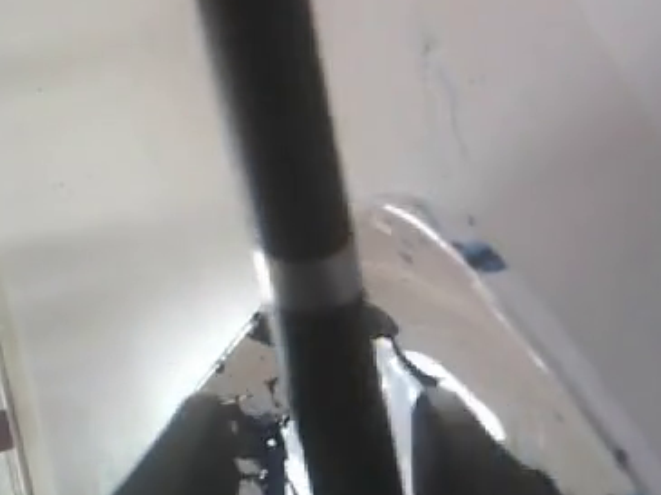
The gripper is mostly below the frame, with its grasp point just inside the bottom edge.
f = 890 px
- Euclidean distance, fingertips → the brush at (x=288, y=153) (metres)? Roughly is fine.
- 0.06 metres
